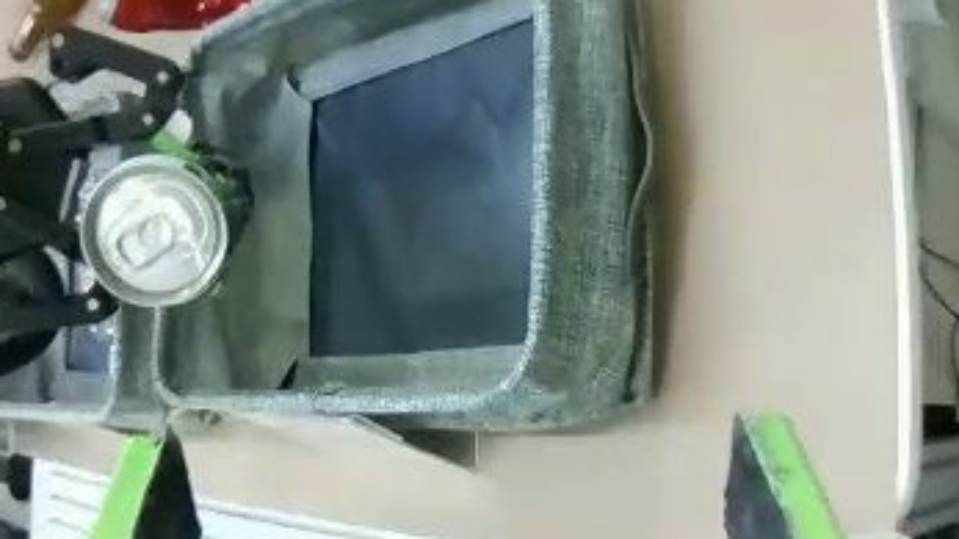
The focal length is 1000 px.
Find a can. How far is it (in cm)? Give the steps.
Pixel: (150, 219)
Endpoints: (140, 156), (170, 305)
Size in the image = sqrt((170 - 140)^2 + (305 - 156)^2) = 152 px
True size ≈ 5.8 cm
Depth = focal length * true size / size in the image = 1000 * 5.8 / 152 = 38.2 cm
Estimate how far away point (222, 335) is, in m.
0.584
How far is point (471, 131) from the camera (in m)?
0.512
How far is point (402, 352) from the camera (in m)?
0.524
